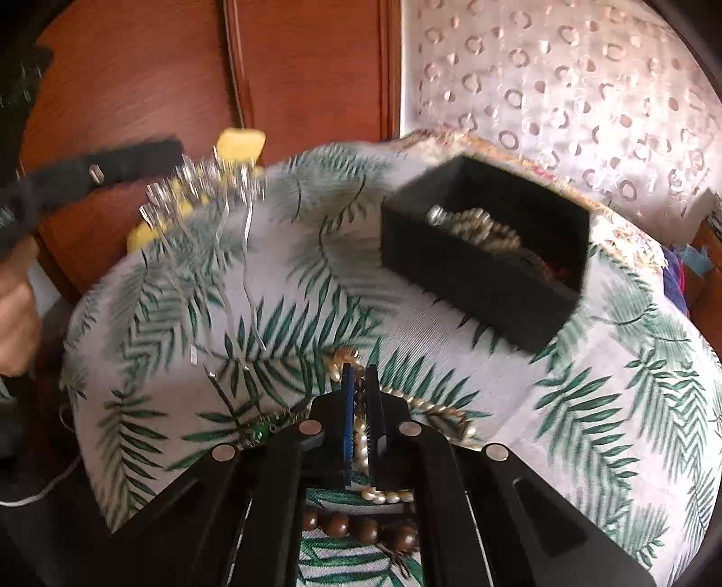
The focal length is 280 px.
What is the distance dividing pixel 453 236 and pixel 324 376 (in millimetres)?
103

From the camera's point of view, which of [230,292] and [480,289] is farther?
[230,292]

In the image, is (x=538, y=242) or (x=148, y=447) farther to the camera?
(x=538, y=242)

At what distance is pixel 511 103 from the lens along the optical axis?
1.288 metres

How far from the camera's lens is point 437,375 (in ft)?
0.485

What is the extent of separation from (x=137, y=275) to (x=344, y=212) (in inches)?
8.84

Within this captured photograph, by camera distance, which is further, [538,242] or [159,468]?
[538,242]

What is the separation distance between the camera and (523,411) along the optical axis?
12.8cm

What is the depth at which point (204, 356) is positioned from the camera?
0.161 metres

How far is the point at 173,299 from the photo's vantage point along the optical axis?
0.195 meters

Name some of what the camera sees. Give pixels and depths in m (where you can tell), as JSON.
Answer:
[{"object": "green pendant", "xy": [261, 434], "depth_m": 0.130}, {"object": "pearl necklace", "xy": [361, 434]}]

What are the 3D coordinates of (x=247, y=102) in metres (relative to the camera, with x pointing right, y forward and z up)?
(-0.334, 0.622, 0.605)

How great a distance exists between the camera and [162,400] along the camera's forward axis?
14.0 centimetres

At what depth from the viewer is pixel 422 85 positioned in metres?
1.599

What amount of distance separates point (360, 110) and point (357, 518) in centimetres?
127.4

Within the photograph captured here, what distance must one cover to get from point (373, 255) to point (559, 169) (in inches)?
78.01

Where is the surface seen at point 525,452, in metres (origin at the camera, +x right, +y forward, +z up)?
(0.088, 0.113, -0.079)

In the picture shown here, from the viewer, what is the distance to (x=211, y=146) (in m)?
0.656
